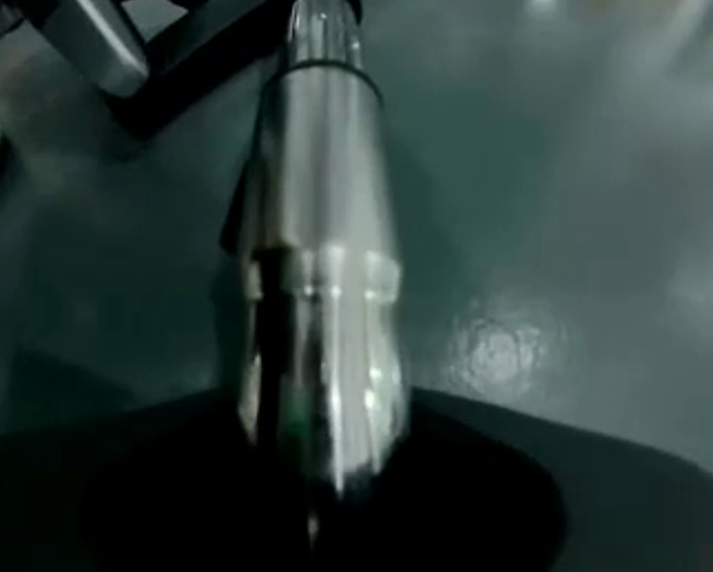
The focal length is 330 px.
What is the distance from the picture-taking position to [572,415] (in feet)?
0.453

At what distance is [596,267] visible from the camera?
0.158 meters

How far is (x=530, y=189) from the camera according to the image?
17.0cm

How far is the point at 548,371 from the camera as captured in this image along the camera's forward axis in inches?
5.64

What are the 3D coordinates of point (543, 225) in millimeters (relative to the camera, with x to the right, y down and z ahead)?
(98, -29, 163)

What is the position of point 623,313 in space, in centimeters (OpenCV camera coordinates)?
(13.5, 1.9, 15.1)

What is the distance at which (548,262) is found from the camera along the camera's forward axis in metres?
0.158

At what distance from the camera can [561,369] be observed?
143mm

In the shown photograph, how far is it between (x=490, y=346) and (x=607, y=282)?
0.250 feet

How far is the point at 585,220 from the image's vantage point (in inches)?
6.51

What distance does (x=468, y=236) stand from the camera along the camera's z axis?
0.160 m
